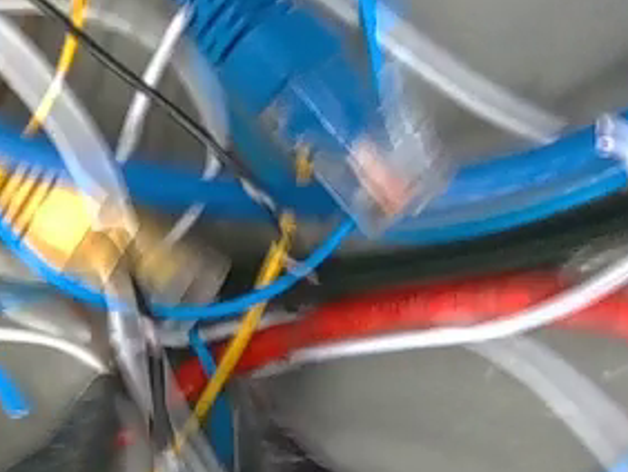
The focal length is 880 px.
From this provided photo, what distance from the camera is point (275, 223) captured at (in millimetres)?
131

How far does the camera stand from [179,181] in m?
0.124

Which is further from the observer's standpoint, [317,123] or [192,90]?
[192,90]

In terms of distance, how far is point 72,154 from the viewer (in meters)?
0.118

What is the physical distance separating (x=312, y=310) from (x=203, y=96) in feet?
0.124

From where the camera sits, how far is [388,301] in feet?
0.459

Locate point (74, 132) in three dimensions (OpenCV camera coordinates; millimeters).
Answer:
(-34, -15, 120)

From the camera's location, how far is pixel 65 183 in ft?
0.395

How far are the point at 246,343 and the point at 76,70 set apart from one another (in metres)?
0.050

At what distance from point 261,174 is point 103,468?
5.3cm

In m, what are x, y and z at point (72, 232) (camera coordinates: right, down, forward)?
(-0.035, 0.000, 0.124)

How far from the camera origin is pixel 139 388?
0.134 m

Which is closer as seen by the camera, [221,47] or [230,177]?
[221,47]

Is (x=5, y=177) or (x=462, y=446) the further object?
(x=462, y=446)

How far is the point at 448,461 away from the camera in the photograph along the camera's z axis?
14.6 cm

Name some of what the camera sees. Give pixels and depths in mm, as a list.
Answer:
- blue plug (292,92): 109 mm

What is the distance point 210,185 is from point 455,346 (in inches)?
1.88

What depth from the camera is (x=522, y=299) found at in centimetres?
14.0
